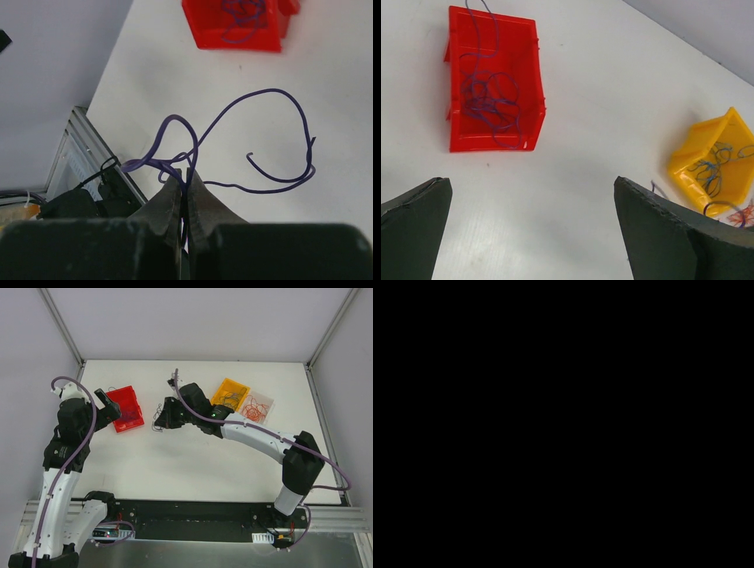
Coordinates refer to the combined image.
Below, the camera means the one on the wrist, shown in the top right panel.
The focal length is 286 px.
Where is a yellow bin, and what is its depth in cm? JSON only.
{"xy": [693, 153], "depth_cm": 50.1}
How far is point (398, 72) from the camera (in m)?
0.39
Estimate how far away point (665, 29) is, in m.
0.65
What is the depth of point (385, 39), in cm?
39.2
